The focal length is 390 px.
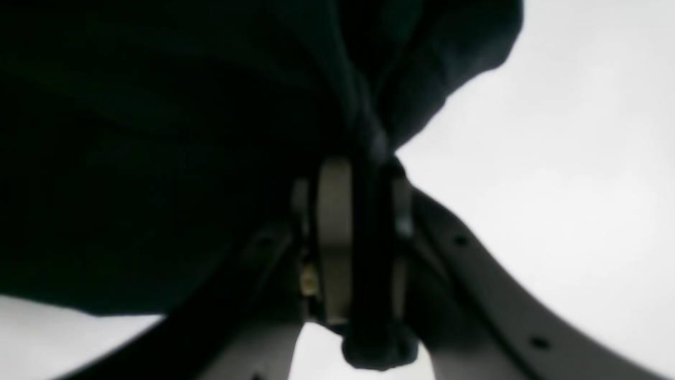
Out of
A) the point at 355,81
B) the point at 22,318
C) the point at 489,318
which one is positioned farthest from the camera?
the point at 22,318

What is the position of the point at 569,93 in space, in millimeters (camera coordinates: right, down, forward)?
(76, -32, 125)

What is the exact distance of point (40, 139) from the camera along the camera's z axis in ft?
0.464

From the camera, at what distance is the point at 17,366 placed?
0.585 ft

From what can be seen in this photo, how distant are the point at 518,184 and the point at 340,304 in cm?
7.5

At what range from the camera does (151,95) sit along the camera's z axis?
0.439 ft

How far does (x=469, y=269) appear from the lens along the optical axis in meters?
0.072

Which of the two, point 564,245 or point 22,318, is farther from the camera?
point 22,318

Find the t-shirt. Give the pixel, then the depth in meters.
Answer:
(118, 88), 0.134 meters

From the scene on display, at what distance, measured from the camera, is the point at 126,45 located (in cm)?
13.3

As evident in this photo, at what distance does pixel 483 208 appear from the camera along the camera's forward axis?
0.132m

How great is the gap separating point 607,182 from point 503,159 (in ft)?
0.111

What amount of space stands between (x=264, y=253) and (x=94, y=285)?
3.75 inches

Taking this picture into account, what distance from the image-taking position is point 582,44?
0.124 metres

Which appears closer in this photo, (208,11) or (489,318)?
(489,318)

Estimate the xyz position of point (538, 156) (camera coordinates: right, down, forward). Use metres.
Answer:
(0.067, -0.011, 0.128)

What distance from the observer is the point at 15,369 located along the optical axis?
0.179m
